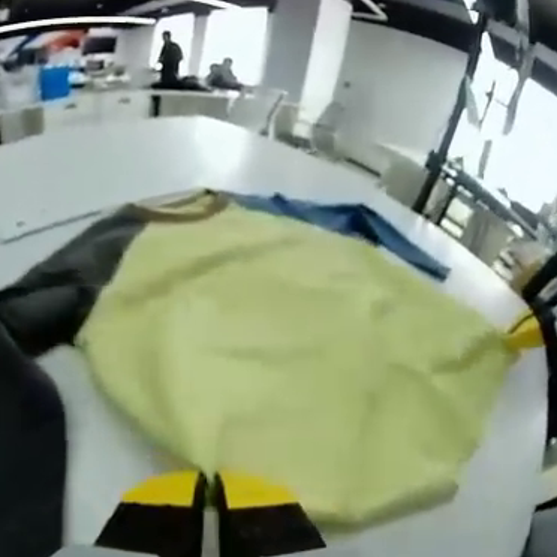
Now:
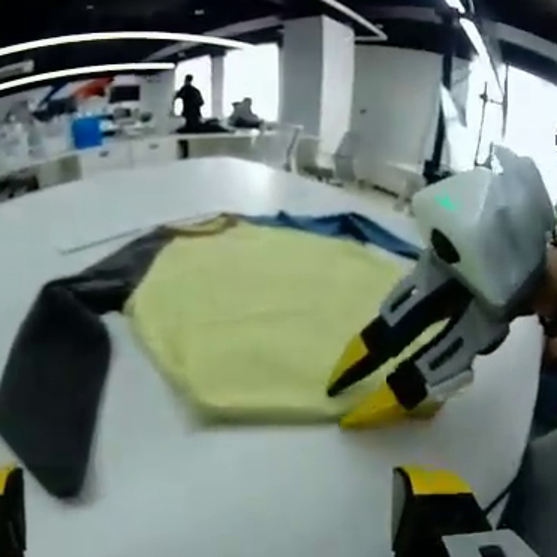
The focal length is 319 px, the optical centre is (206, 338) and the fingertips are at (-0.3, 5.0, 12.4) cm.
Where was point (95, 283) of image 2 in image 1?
[40, 296]
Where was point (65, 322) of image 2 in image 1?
out of view
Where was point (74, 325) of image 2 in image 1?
[5, 378]
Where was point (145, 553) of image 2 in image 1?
out of view
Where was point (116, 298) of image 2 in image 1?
[68, 321]
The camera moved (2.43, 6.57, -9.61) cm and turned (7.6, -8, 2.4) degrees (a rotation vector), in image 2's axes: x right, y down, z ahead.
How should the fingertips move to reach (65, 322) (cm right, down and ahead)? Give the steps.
Same point in image 1: out of view, so can't triangulate
Estimated depth ≈ 27.6 cm
Right of the camera ≈ -13.2 cm
Down from the camera ≈ -1.5 cm
Offset = (right, down, depth) − fingertips = (-13.2, -1.5, 27.6) − (-0.3, 5.0, 12.4) = (-12.9, -6.5, 15.2) cm
Between the fingers? no
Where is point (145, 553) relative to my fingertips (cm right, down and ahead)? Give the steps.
Same point in image 1: out of view, so can't triangulate
Estimated depth ≈ 14.3 cm
Right of the camera ≈ -3.3 cm
Down from the camera ≈ 11.7 cm
Offset = (right, down, depth) − fingertips = (-3.3, 11.7, 14.3) − (-0.3, 5.0, 12.4) = (-3.0, 6.7, 1.9) cm
Between the fingers? no
